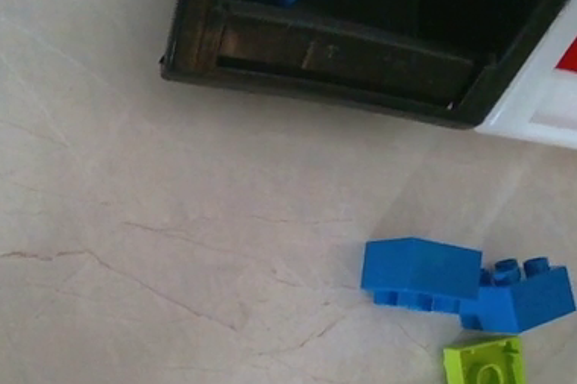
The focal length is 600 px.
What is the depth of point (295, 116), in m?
0.23
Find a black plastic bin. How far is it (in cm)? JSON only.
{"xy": [428, 49], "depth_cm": 19.7}
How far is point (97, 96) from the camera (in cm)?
20.5
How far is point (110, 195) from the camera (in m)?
0.20
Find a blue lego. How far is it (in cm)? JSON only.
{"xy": [513, 304], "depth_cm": 22.2}
